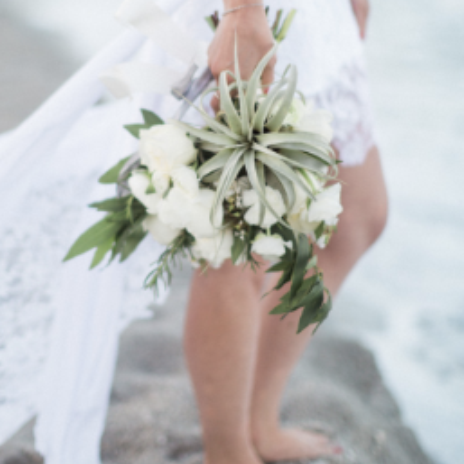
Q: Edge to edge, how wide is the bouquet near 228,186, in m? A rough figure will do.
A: Around 0.37 meters, I'd say.
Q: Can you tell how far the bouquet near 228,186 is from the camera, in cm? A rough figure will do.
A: 116 centimeters.
